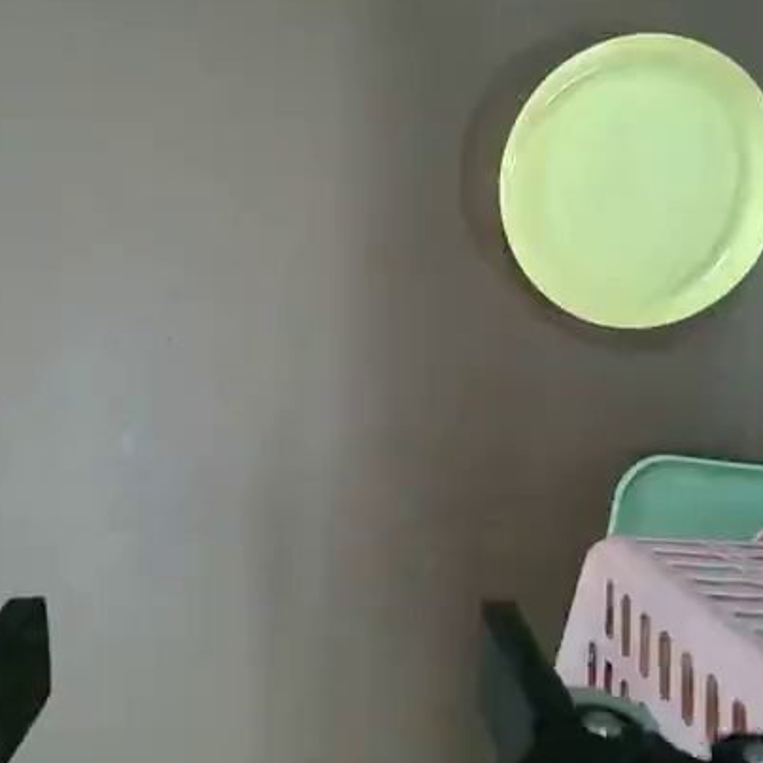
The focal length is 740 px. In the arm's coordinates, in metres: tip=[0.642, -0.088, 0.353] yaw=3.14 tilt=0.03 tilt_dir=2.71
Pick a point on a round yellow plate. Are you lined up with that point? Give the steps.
Round yellow plate: pixel (641, 165)
Spot straight below the gripper: (288, 376)
Offset right in the image ≈ 0.236 m
Offset up in the image ≈ 0.140 m
Image right, in the arm's axes = (cos(yaw), sin(yaw)) = (cos(3.14), sin(3.14)) = (-1.000, 0.002)
Image up, in the arm's axes = (-sin(yaw), cos(yaw)) = (-0.002, -1.000)
Move = offset right · image right + offset up · image up = 0.236 · (-1.000, 0.002) + 0.140 · (-0.002, -1.000) = (-0.236, -0.140) m
Goal = tip + move = (0.642, -0.088) + (-0.236, -0.140) = (0.406, -0.228) m
Length of the move = √((-0.236)² + (-0.140)²) = 0.274 m
Lined up (within 0.02 m)? 0.274 ≥ 0.02, so no
